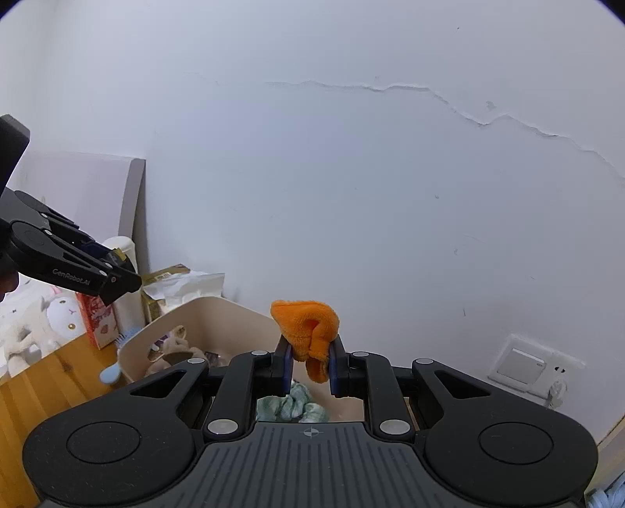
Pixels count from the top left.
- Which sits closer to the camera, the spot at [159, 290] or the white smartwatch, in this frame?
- I can't tell, because I don't see any white smartwatch.
- Depth estimate for the spot at [519, 131], please.
- approx. 10.5 in
- For this image, is the red carton less than 8 in away from the camera? Answer yes or no.
- no
- what is distance of the spot at [180, 328] to the camera
- approx. 15.9 in
- Is a blue brush visible? Answer yes or no.
- yes
- Locate the orange fleece cloth and estimate the distance from the camera (inches).
- [306, 324], 4.8 in
